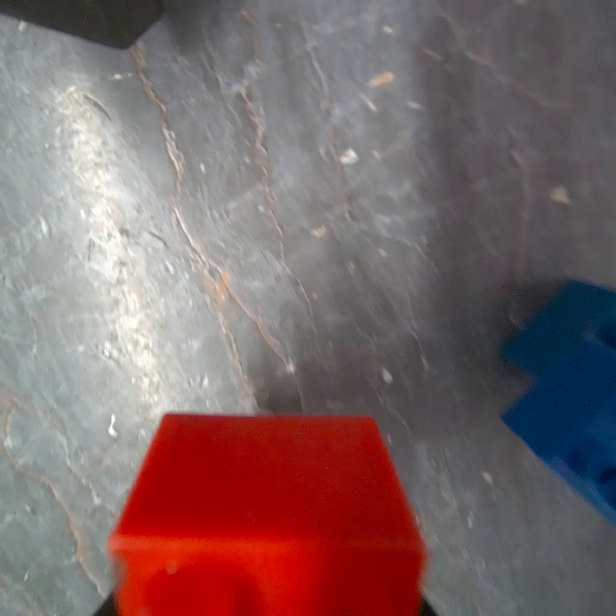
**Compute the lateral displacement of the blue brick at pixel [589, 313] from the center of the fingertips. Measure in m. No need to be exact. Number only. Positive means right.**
0.10

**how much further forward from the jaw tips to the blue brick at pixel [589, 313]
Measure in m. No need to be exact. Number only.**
0.03

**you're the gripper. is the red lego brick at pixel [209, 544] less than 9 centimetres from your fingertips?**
Yes

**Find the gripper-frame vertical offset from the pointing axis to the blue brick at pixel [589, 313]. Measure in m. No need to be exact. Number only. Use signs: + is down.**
-0.04

